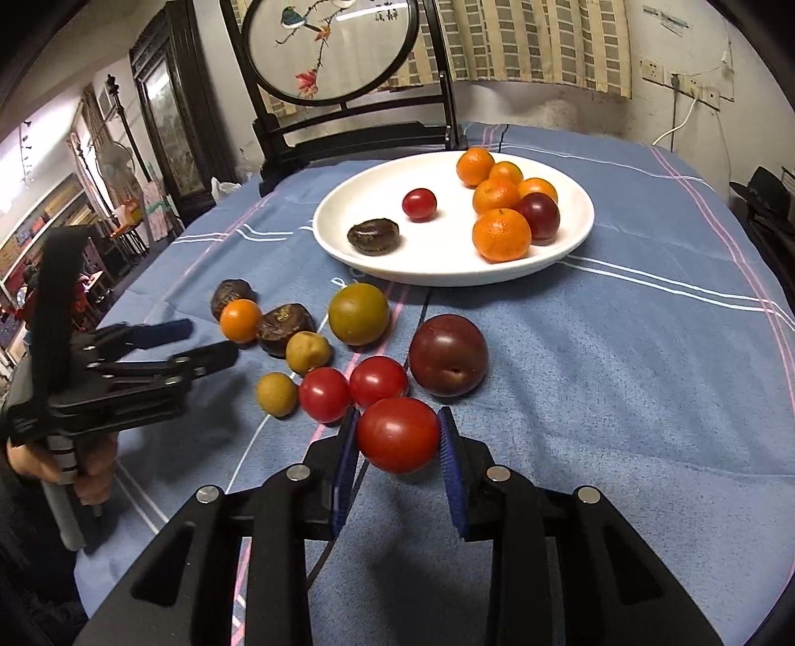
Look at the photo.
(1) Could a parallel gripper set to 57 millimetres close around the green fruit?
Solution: Yes.
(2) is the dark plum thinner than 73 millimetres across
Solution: Yes.
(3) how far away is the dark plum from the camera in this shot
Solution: 140 millimetres.
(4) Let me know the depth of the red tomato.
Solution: 103 millimetres.
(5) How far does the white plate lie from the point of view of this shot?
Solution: 174 millimetres.
